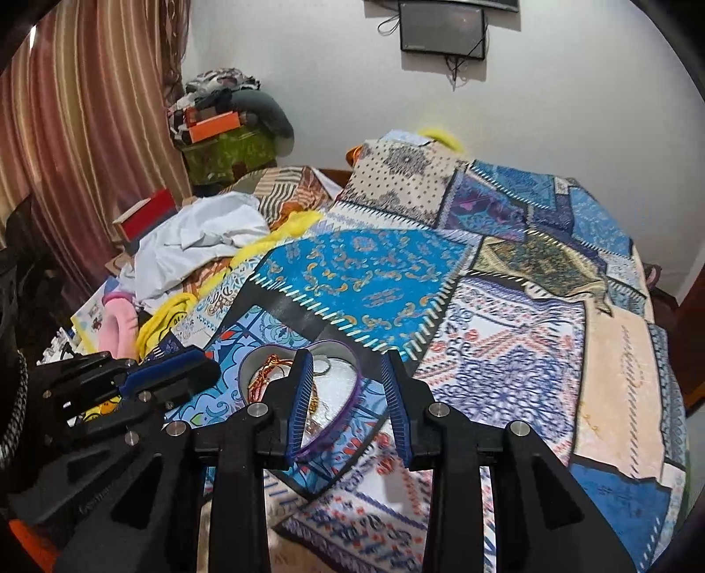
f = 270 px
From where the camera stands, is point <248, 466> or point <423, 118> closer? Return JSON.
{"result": "point <248, 466>"}
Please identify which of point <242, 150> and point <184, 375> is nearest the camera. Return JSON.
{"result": "point <184, 375>"}
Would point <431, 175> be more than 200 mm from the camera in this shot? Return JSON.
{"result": true}
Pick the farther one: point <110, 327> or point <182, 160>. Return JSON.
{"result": "point <182, 160>"}
